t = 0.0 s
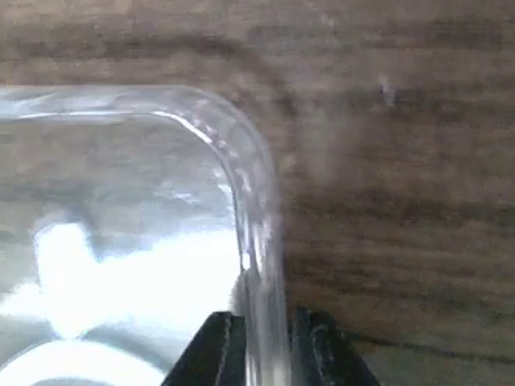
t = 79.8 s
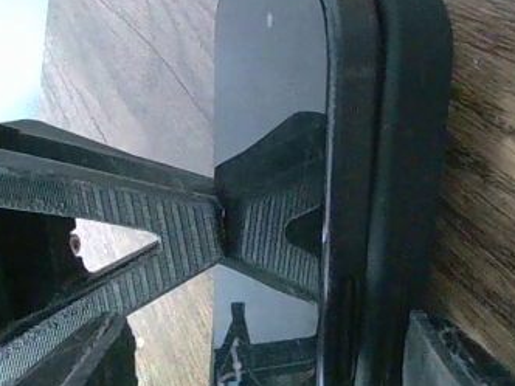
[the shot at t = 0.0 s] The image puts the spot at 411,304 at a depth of 9.1 cm.
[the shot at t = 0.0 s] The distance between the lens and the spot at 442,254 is 8.6 cm.
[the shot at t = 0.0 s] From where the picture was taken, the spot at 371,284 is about 9.2 cm away.
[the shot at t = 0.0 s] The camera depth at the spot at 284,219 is 9.2 cm.
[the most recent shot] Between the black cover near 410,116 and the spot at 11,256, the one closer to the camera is the black cover near 410,116.
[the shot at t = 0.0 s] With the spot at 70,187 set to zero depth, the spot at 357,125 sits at -2.1 cm.
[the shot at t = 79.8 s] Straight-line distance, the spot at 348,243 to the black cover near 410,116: 2.1 cm.
